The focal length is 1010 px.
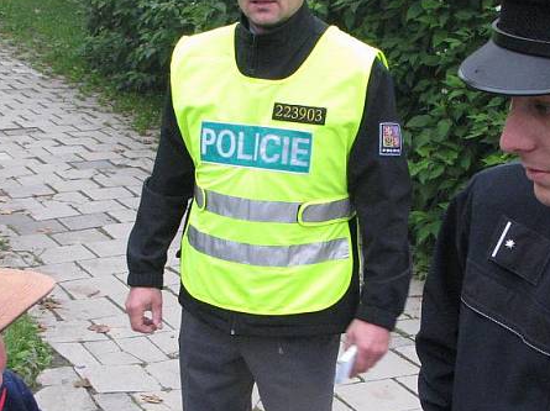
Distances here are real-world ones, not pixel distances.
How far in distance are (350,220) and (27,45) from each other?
44.1 feet

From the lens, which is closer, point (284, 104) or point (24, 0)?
point (284, 104)

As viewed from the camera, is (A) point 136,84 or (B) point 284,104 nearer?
(B) point 284,104

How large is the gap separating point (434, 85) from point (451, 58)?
1.11 feet

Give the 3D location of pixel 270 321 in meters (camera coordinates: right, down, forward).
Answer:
(-0.01, 0.33, 2.87)

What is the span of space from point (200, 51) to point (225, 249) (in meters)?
0.59

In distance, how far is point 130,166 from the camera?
907cm

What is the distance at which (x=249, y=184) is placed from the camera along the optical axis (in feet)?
9.41

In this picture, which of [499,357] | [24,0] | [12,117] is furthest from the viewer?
[24,0]

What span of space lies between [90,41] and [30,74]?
0.94m

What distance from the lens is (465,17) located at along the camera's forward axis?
5914 mm

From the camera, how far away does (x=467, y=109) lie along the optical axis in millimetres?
5949

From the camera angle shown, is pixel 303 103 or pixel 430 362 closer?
pixel 430 362

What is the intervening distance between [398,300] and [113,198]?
17.7ft

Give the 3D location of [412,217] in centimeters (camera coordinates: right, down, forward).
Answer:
(84, 8, 617)

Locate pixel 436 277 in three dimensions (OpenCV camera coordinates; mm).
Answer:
(342, 151, 2129)

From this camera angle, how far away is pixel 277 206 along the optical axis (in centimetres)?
286

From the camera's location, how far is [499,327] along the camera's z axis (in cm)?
187

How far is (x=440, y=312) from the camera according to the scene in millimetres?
2135

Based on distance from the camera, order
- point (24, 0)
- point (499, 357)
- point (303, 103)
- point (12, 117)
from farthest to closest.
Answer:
point (24, 0)
point (12, 117)
point (303, 103)
point (499, 357)

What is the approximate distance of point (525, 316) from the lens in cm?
182

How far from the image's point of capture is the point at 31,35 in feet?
53.6

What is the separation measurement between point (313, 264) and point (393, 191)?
31cm
